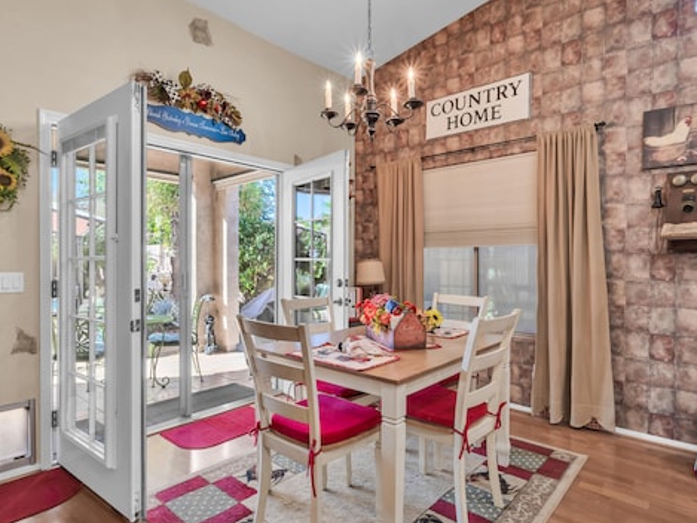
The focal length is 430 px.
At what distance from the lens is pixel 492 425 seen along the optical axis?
2.27 metres

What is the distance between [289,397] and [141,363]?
6.13 ft

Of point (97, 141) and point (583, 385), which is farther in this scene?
point (583, 385)

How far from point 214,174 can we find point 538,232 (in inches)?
156

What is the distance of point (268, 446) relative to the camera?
6.65 ft

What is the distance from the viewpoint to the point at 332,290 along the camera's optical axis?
363cm

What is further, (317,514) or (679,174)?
(679,174)

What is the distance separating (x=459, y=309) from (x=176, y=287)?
2.65 metres

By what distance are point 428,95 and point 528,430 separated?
3110 mm

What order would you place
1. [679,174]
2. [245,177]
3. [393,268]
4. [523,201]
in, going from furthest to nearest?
[245,177], [393,268], [523,201], [679,174]

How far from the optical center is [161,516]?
7.10 feet

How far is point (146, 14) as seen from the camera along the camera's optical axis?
2.98 metres

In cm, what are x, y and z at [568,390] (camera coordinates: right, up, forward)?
(171, -100, 349)

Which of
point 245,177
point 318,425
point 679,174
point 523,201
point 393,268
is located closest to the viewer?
point 318,425

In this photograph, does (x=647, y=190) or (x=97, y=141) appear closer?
(x=97, y=141)

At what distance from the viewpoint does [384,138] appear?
4.64 meters

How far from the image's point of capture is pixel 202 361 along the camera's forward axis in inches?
202

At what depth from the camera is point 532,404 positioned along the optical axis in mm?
3650

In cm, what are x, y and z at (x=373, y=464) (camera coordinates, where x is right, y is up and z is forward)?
(15, -127, 277)

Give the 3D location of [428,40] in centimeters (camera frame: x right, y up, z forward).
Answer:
(79, 219, 429)

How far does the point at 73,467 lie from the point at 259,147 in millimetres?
2710

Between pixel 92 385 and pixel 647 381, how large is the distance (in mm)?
3673

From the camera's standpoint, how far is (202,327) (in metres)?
5.61
